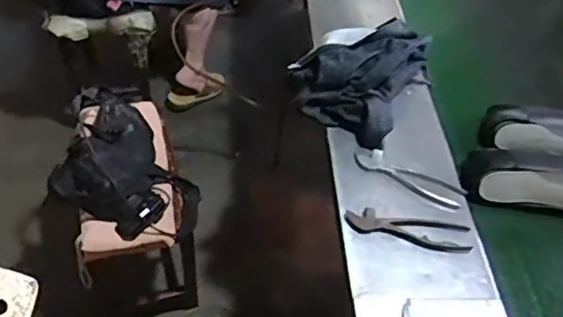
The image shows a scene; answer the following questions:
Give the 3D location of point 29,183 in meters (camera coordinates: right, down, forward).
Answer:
(-0.860, 0.085, 1.914)

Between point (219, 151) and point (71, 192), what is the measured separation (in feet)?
2.365

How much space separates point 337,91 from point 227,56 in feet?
4.634

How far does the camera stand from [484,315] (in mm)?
895

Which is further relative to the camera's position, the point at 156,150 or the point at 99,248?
the point at 156,150

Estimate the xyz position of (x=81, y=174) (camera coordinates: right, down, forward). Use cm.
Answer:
(-42.3, 3.4, 119.1)

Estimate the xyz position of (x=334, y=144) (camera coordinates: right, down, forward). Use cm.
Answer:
(9.6, -2.7, 108.1)

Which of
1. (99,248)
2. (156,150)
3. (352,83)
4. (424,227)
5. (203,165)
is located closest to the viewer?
(424,227)

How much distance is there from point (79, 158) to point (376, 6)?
808mm

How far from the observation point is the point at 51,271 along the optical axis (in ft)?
4.756

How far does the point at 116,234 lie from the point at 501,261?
739 millimetres

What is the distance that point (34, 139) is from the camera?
76.31 inches

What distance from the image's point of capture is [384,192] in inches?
40.27

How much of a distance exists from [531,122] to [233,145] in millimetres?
983

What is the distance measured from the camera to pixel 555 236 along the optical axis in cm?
103.4

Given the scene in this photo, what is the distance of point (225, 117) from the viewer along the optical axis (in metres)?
1.847

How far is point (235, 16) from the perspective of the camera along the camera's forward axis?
7.725ft

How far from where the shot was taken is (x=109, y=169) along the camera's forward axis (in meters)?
1.207

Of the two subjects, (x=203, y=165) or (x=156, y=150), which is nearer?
(x=156, y=150)

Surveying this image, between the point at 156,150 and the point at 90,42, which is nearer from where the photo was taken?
the point at 156,150

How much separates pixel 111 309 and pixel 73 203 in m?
0.394

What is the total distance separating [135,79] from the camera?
1959 mm

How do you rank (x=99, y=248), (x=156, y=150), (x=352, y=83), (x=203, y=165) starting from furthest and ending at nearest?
(x=203, y=165) → (x=156, y=150) → (x=99, y=248) → (x=352, y=83)
